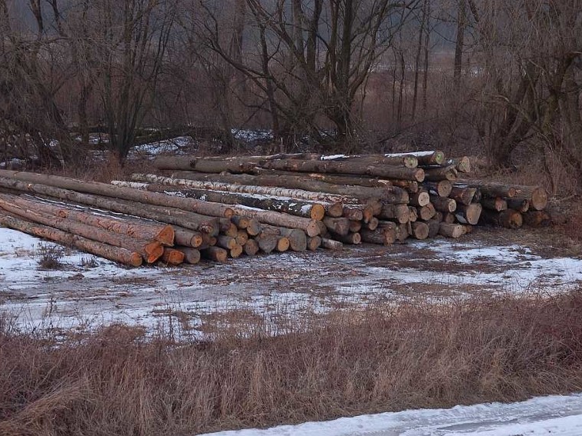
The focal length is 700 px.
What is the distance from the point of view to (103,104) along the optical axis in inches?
966

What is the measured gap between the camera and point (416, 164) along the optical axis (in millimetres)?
13159

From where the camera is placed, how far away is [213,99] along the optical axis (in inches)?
1086

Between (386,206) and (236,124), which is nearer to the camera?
(386,206)

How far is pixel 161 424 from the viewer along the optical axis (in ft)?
15.6

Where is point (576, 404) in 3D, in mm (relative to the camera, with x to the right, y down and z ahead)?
(2198, 1442, 5420)

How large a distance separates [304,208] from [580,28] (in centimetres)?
755

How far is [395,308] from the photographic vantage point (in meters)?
7.42

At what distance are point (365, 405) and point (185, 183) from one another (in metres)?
11.8

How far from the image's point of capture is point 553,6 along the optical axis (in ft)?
48.7

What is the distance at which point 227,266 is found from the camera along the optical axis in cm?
1073

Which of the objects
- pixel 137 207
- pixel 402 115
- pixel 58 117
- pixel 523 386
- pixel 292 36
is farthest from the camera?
pixel 402 115

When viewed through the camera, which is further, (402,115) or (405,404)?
(402,115)

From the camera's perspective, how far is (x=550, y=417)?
5.18 meters

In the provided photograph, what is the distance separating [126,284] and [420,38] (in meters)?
25.6

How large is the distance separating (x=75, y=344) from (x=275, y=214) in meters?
6.94

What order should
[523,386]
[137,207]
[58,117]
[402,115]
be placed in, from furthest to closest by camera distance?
[402,115], [58,117], [137,207], [523,386]

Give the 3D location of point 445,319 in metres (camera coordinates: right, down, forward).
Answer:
(1.44, 0.95, 6.54)

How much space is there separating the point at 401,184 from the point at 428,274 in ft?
10.3

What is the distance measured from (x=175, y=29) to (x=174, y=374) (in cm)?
2175

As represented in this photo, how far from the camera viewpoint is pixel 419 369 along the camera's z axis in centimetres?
562

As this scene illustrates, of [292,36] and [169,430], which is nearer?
[169,430]

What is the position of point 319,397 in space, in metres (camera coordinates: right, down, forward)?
(0.21, 1.33, 5.16)
